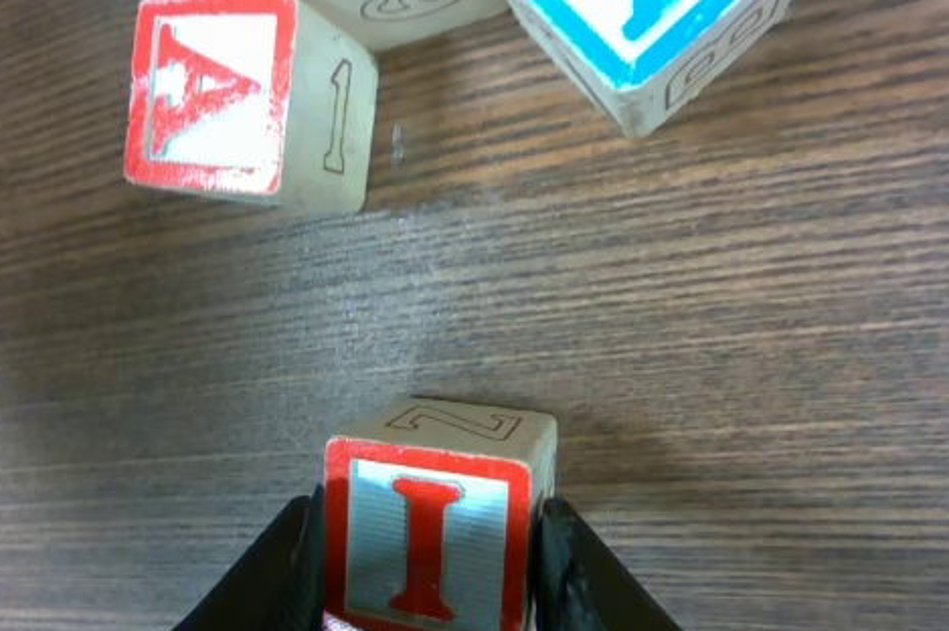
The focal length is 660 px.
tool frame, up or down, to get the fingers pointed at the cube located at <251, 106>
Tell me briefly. Shift up.
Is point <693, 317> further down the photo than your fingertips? No.
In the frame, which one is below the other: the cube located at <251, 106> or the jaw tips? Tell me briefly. The jaw tips appear below the cube located at <251, 106> in the frame.
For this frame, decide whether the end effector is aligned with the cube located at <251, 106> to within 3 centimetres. no
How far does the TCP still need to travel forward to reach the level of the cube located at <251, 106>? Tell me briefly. That'd be 2.8 centimetres.
